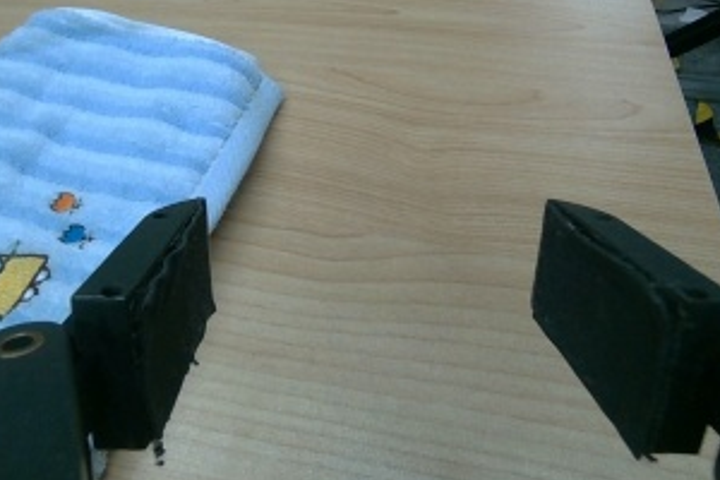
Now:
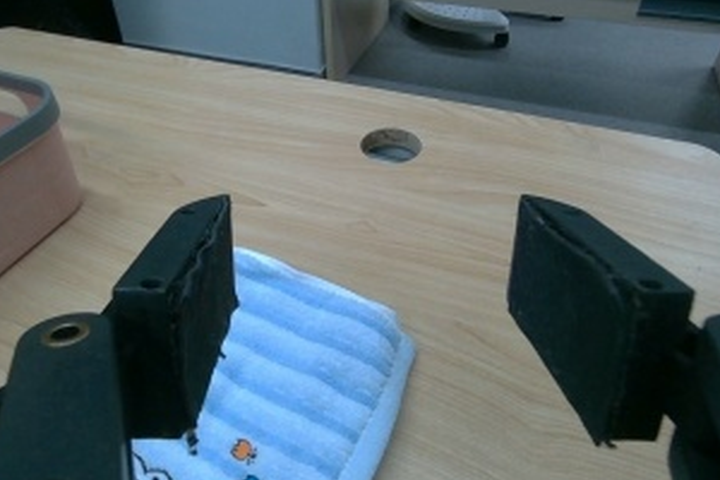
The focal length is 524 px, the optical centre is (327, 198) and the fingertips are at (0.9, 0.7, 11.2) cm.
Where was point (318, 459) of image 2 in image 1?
[154, 192]
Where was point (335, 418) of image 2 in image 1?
[180, 154]
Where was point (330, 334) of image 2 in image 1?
[171, 76]
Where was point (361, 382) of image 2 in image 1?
[210, 116]
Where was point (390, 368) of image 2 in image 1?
[246, 102]
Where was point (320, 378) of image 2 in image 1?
[160, 118]
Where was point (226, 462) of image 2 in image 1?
[43, 215]
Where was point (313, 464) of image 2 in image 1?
[149, 198]
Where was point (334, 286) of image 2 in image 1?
[177, 32]
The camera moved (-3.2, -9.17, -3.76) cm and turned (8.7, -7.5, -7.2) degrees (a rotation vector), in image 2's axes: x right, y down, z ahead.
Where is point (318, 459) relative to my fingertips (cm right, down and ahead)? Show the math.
In image 1: (154, 192)
Lens distortion: small
Without the rotation = (154, 192) rotated by (-8.7, 7.5, 7.2) degrees = (223, 254)
Disparity in y = 254 − 459 = -205 px
Pixels from centre = 254 − 198 = 56 px
Depth = (focal length × move down − pixels from centre × move ahead) / disparity = (524 × (-9.17) − 56 × (-3.76)) / (-205) = (-4805.08 − (-210.56)) / (-205) = -4594.52 / (-205) = 22.4 cm
Right of the camera = (x − centre x) × depth / focal length = (318 − 327) × 22.4 / 524 = -0.4 cm
Down from the camera = (y − centre y) × depth / focal length = (459 − 198) × 22.4 / 524 = 11.2 cm
Offset = (right, down, depth) − fingertips = (-0.4, 11.2, 22.4) − (0.9, 0.7, 11.2) = (-1.3, 10.5, 11.2) cm
Is that point where the fingertips would close? no
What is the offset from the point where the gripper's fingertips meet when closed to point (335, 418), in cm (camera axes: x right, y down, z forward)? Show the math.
In image 1: (180, 154)
Lens distortion: small
Without the rotation = (180, 154) rotated by (-8.7, 7.5, 7.2) degrees = (254, 220)
Disparity in y = 220 − 418 = -198 px
Pixels from centre = 220 − 198 = 22 px
Depth = (focal length × move down − pixels from centre × move ahead) / disparity = (524 × (-9.17) − 22 × (-3.76)) / (-198) = (-4805.08 − (-82.72)) / (-198) = -4722.36 / (-198) = 23.9 cm
Right of the camera = (x − centre x) × depth / focal length = (335 − 327) × 23.9 / 524 = 0.4 cm
Down from the camera = (y − centre y) × depth / focal length = (418 − 198) × 23.9 / 524 = 10.0 cm
Offset = (right, down, depth) − fingertips = (0.4, 10.0, 23.9) − (0.9, 0.7, 11.2) = (-0.5, 9.3, 12.7) cm
Is that point where the fingertips would close? no
